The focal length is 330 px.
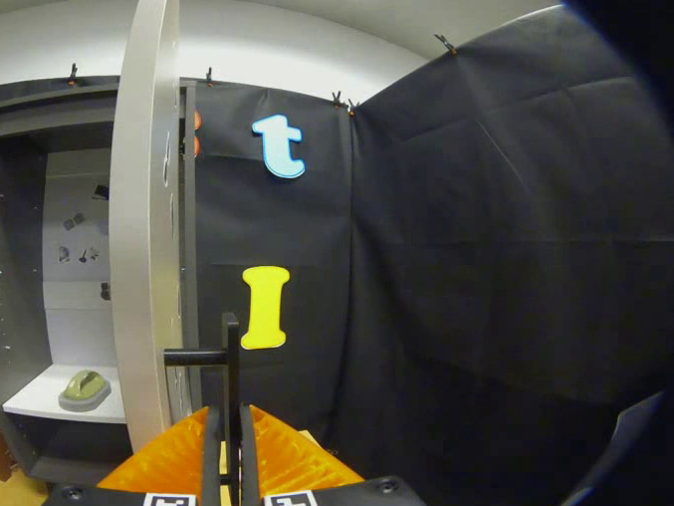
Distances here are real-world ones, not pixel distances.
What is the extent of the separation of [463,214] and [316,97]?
83.1cm

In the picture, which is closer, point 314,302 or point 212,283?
point 212,283

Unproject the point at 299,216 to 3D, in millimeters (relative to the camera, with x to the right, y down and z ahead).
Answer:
(-127, -142, 1097)

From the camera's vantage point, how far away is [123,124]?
0.322 feet

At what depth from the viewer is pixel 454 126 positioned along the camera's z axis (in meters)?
0.842

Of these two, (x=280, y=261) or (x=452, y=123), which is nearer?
(x=452, y=123)

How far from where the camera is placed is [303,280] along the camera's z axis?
1097mm

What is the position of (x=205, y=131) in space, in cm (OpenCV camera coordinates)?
(-40.2, -46.4, 92.7)

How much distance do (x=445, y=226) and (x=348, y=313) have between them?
53.3 cm

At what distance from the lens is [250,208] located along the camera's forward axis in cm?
99.4

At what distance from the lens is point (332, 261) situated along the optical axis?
1167 mm

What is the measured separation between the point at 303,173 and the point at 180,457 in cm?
111.7

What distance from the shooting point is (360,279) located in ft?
3.848

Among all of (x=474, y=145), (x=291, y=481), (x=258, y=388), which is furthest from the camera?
(x=258, y=388)

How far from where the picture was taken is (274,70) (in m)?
1.167

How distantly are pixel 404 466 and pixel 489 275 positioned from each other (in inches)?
28.42

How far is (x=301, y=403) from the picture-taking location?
1094 millimetres

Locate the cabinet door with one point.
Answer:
(145,197)
